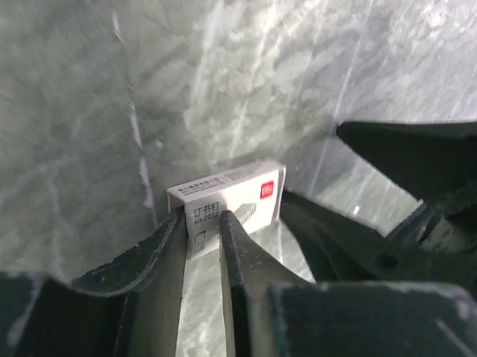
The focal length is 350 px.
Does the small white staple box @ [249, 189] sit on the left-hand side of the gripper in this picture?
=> no
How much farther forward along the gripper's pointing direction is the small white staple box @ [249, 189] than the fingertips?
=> Around 1.3 cm forward.
